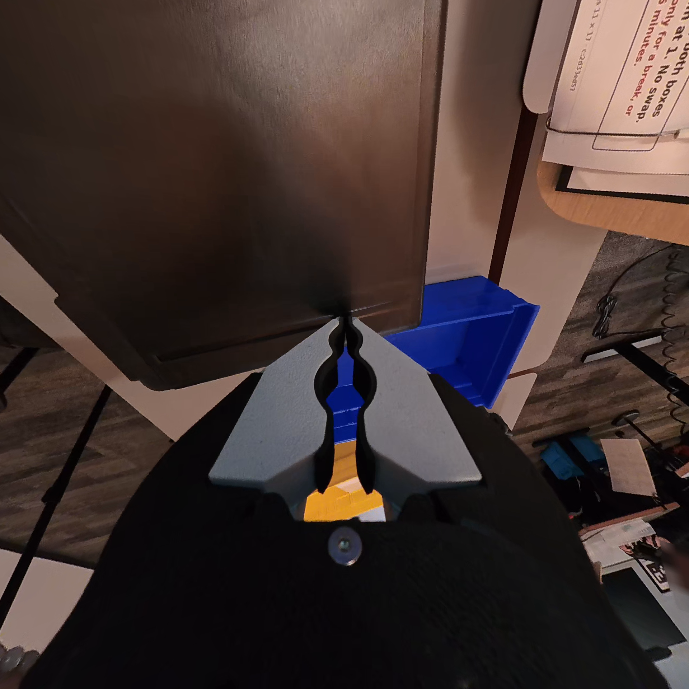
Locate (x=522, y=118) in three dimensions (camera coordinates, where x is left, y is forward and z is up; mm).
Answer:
(-184, 300, 234)

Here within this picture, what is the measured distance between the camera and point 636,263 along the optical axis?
1.470m

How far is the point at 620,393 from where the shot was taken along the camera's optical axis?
244.0 cm

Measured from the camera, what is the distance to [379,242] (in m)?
0.129

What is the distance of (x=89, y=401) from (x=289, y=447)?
5.886 feet

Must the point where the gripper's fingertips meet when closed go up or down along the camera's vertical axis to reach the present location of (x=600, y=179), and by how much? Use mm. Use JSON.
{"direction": "up", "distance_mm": 112}

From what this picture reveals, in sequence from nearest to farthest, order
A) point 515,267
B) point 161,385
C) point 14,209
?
point 14,209 < point 161,385 < point 515,267

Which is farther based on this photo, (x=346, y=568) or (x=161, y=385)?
(x=161, y=385)

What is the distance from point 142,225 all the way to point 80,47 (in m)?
0.045

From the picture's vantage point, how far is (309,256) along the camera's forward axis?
0.415 ft

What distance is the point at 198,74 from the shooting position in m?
0.083

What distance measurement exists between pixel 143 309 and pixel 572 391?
2853 mm

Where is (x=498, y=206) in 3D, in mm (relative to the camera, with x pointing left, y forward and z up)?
(-190, 358, 171)

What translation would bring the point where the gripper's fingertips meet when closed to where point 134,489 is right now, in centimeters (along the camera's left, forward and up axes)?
(142.4, 180.6, -99.6)

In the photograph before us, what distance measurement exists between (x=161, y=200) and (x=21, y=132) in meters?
0.035

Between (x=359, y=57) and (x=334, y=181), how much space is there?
0.113ft

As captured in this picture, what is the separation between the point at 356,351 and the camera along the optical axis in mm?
113

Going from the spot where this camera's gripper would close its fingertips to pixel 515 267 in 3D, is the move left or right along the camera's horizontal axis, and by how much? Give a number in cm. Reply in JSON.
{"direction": "right", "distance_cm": 25.3}

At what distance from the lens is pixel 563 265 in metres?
0.444

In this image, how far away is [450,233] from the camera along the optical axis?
0.370 m

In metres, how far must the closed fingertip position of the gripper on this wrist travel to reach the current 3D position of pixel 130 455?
2.116

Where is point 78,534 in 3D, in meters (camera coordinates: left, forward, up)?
(2.033, 2.209, -1.455)

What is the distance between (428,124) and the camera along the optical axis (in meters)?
0.105

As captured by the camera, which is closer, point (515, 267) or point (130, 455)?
point (515, 267)

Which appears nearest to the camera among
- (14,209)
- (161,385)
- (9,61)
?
(9,61)
